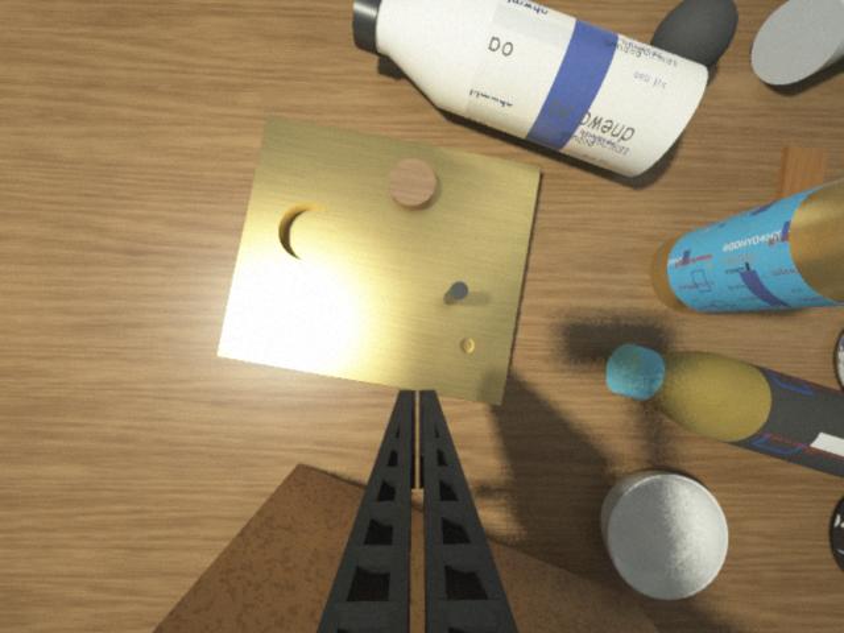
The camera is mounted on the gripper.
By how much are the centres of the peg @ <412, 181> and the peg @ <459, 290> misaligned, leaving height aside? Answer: 74 mm
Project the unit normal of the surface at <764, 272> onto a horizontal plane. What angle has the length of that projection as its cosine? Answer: 0 deg
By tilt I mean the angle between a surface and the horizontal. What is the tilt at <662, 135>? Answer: 48 deg
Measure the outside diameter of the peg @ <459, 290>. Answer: 9 mm
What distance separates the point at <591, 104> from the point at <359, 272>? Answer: 156 mm
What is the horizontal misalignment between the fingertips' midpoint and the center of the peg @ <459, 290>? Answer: 50 mm
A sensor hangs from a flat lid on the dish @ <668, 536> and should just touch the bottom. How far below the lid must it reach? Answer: 13 mm
